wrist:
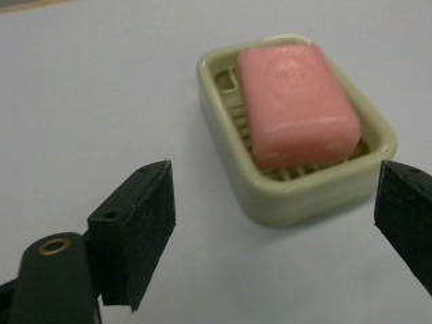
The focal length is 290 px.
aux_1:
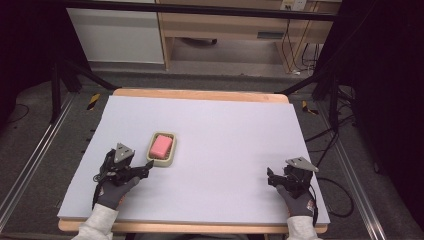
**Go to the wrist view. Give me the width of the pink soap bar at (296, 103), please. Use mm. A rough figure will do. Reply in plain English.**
The pink soap bar at (296, 103): about 51 mm.

